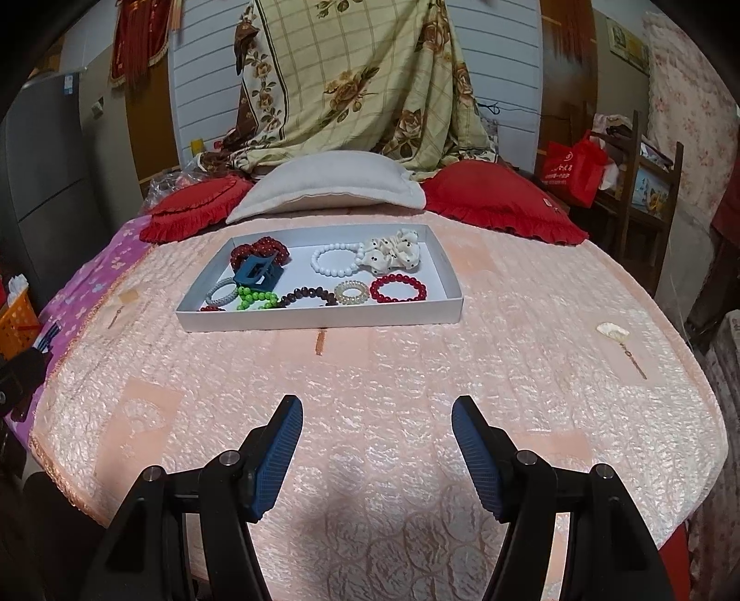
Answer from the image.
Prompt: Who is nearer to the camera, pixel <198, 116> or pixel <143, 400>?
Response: pixel <143, 400>

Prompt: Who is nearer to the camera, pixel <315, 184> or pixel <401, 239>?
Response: pixel <401, 239>

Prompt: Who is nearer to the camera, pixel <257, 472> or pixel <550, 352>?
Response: pixel <257, 472>

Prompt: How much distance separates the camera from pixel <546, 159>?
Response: approximately 99.4 cm

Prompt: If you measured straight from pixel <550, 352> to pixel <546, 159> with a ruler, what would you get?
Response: approximately 127.7 cm

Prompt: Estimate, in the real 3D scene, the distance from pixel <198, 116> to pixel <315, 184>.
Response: approximately 108.0 cm

